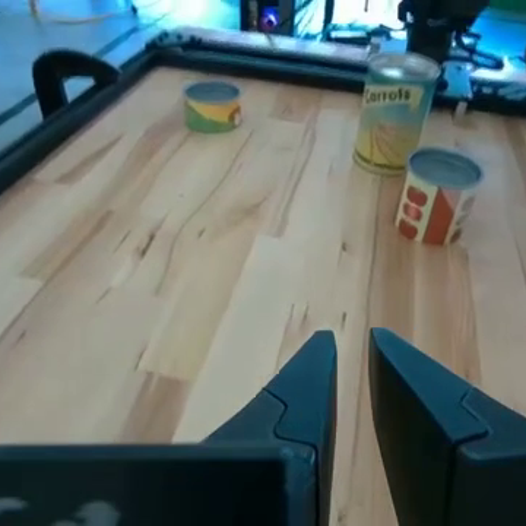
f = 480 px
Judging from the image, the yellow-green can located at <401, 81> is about 4.4 inches long.
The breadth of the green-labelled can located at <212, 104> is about 2.3 inches.
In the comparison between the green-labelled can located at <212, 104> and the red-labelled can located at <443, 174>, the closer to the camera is the red-labelled can.
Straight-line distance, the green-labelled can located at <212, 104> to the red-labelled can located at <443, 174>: 10.3 inches.
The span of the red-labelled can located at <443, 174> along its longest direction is 3.2 inches.
